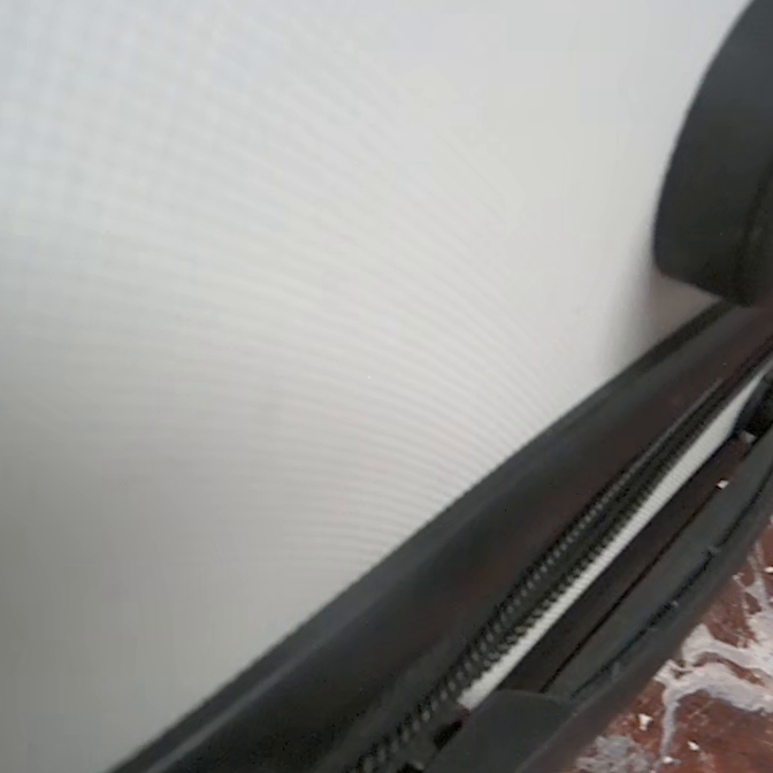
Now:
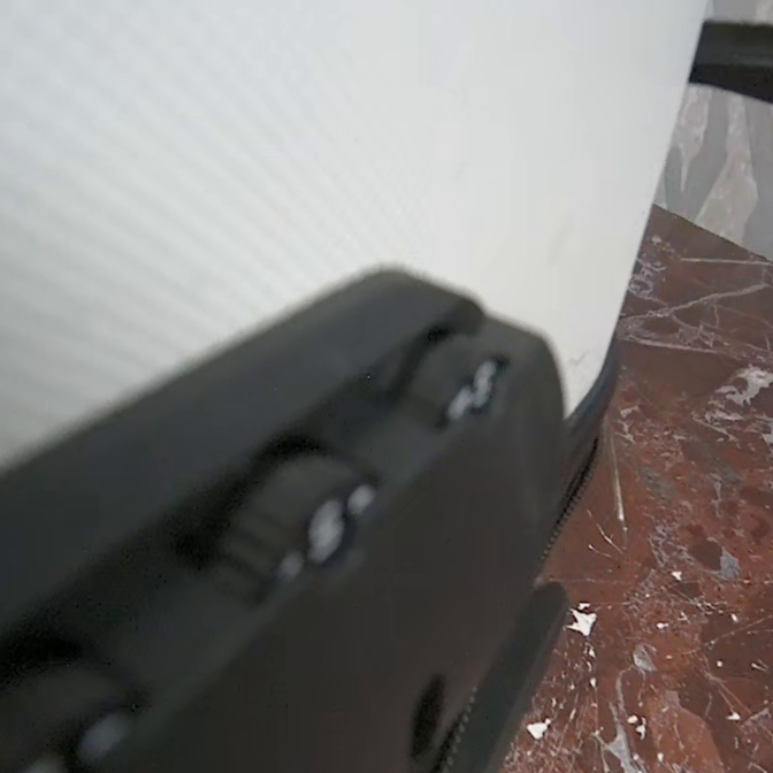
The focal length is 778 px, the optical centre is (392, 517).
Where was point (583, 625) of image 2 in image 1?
hidden
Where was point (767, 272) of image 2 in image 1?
out of view
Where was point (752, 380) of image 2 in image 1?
out of view
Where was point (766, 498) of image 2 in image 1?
out of view
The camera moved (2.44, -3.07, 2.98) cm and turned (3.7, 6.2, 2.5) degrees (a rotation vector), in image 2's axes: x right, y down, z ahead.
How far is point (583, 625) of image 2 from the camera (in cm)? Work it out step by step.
In image 1: hidden, so can't triangulate
Depth ~ 27.2 cm
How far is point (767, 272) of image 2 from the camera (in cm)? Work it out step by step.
In image 1: out of view, so can't triangulate
Depth ~ 56.7 cm
